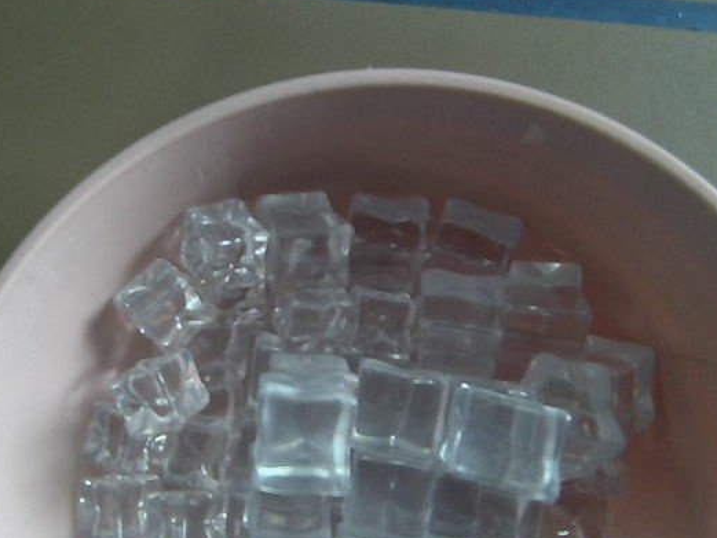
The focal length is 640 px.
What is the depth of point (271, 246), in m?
0.179
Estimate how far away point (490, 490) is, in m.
0.170
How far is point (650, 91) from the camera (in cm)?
22.6
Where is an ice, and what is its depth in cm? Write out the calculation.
Position in the image: (158, 300)
Edges: (138, 275), (192, 336)
Span in pixels = sqrt((192 - 138)^2 + (336 - 275)^2) = 81 px
Physical span ≈ 2.3 cm
Depth = focal length * physical span / span in pixels = 640 * 2.3 / 81 = 18.2 cm
